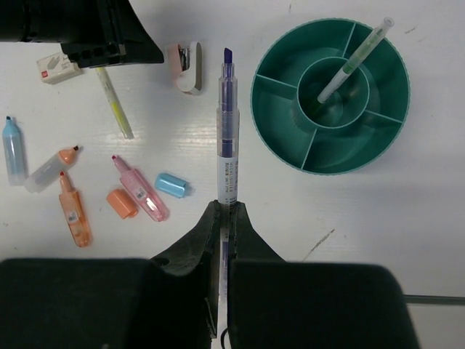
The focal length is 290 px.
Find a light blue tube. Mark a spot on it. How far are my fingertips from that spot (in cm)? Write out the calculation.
Where the fingertips would meet: at (227, 209), depth ~ 14.9 cm
Light blue tube: at (10, 134), depth ~ 41.3 cm
Ahead = object depth - fingertip depth = 41.3 - 14.9 = 26.4 cm
Right of the fingertips ~ -32.9 cm
Down from the fingertips ~ -7.4 cm
Total distance = sqrt(ahead**2 + right**2 + down**2) = sqrt(26.4**2 + (-32.9)**2 + (-7.4)**2) = 42.8 cm
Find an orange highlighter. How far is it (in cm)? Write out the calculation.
Location: (70, 199)
Opposite edges: (61, 171), (84, 246)
Span in the image = sqrt((84 - 61)**2 + (246 - 171)**2) = 78 px
Real span ~ 11.5 cm
Depth = focal length * real span / span in the image = 290 * 11.5 / 78 = 42.8 cm
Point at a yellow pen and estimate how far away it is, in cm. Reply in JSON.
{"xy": [120, 116], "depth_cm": 39.5}
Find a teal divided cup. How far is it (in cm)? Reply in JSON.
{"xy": [333, 138], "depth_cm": 34.5}
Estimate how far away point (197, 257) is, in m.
0.078
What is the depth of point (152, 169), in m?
0.399
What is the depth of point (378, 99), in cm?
32.3
